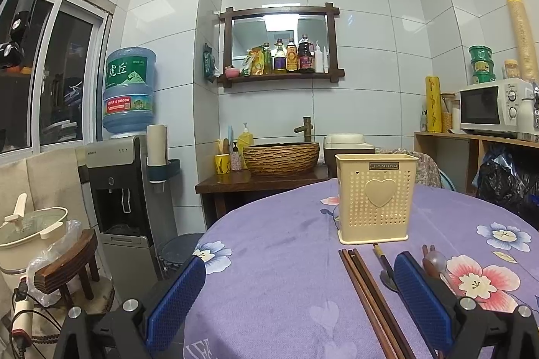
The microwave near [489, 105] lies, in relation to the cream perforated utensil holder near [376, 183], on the right side of it in the image.
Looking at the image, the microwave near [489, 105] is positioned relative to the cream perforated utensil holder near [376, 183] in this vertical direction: up.
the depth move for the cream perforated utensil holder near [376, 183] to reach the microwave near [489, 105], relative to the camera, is farther
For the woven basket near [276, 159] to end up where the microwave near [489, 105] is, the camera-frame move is 999 millimetres to the right, 266 millimetres up and 217 millimetres back.
